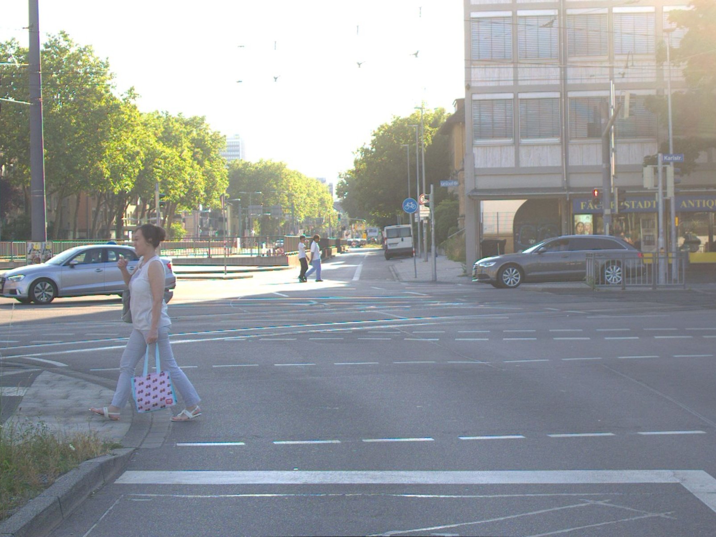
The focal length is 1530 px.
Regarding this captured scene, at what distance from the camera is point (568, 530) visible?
26.1 feet

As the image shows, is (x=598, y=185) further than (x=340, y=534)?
Yes

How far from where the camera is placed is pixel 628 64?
189 feet

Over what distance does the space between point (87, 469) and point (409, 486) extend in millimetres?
1941

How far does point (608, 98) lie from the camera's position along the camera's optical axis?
189ft

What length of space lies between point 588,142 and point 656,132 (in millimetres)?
2552

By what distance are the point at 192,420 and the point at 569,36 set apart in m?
47.2

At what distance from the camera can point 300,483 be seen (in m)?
9.51

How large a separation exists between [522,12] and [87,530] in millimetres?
51521

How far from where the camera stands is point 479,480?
31.1 ft

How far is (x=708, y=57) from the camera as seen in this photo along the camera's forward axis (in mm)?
53633

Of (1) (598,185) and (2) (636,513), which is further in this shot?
(1) (598,185)

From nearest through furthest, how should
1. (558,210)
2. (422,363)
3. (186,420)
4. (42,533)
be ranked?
1. (42,533)
2. (186,420)
3. (422,363)
4. (558,210)

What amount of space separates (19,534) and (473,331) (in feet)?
54.1

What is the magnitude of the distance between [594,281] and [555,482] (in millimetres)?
31855

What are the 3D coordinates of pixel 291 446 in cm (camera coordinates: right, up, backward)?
(-47, -127, -1103)

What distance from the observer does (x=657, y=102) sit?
2194 inches

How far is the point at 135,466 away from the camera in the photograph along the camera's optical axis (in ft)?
32.7

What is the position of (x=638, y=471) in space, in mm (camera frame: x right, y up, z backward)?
(1818, -1308, -9908)

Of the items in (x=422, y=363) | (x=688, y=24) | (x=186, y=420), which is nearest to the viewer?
(x=186, y=420)

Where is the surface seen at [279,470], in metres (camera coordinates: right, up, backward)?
(-0.51, -1.30, -9.95)

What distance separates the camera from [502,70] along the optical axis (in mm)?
58021
